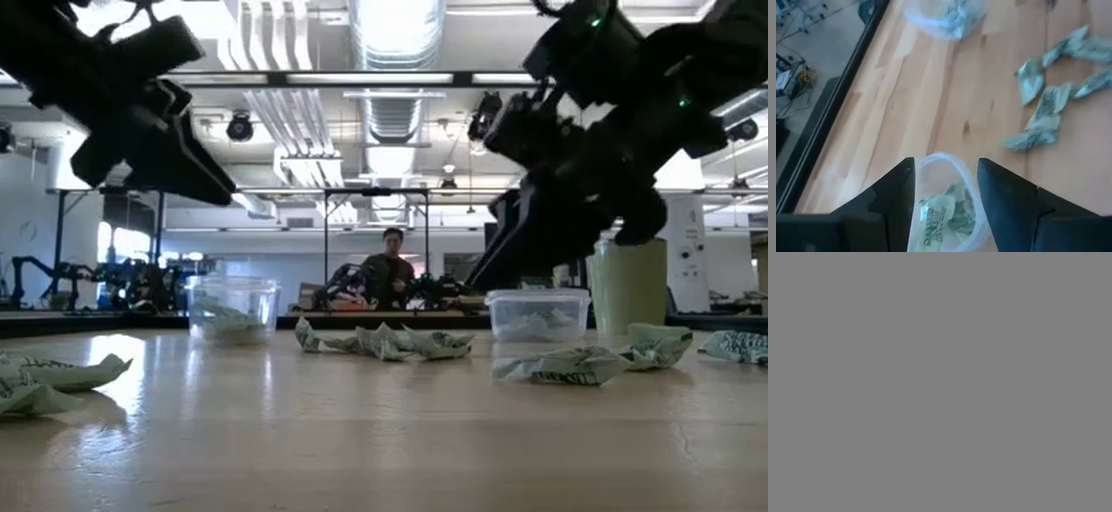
Depth-wise, how much farther is the point at (803, 66) than the point at (995, 136)?
It's 2547 mm farther away.
Would you say the point at (865, 177) lies more than 570 mm from where the camera is? True or false?
false
What depth would a depth sensor at the camera report for the point at (891, 21)?
Around 499 mm.
